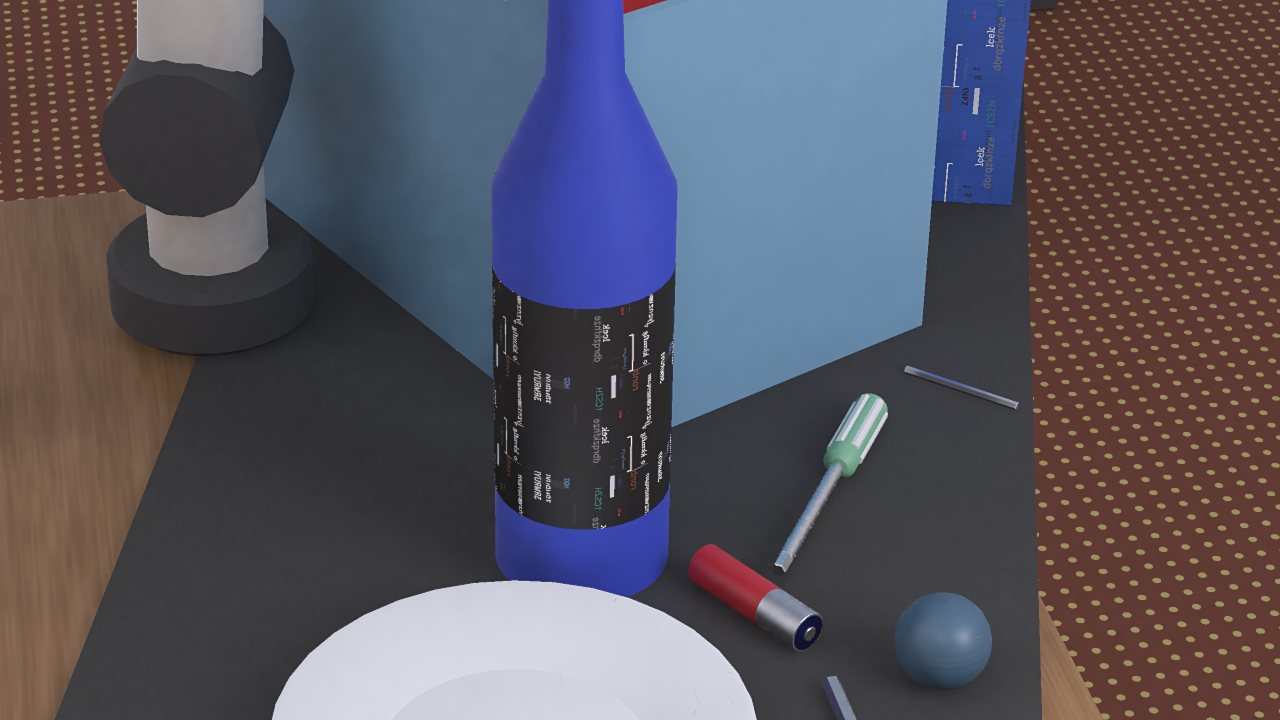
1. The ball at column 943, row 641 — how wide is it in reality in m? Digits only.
0.04
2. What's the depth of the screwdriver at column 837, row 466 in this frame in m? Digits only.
1.39
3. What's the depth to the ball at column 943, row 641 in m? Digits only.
1.25
